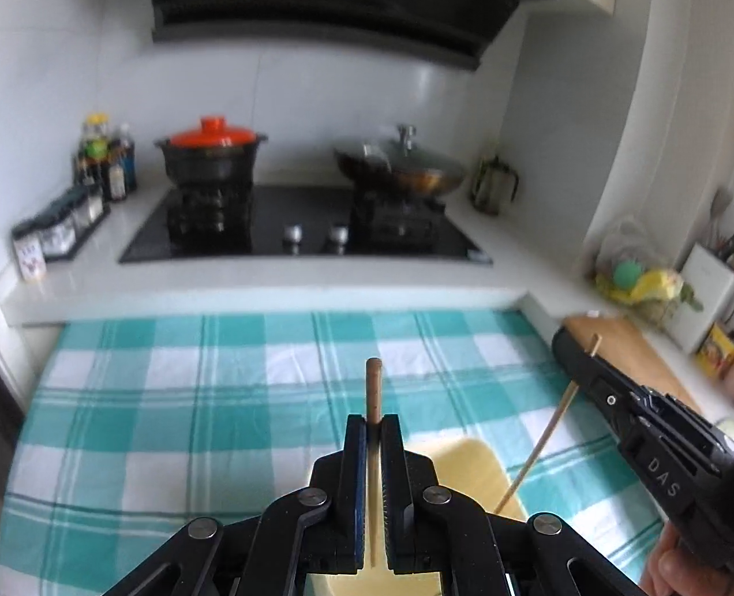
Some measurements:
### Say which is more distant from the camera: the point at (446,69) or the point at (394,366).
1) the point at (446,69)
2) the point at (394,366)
1

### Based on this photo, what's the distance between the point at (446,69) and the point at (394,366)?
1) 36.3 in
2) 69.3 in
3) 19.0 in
1

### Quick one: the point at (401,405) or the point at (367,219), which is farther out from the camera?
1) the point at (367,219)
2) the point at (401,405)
1

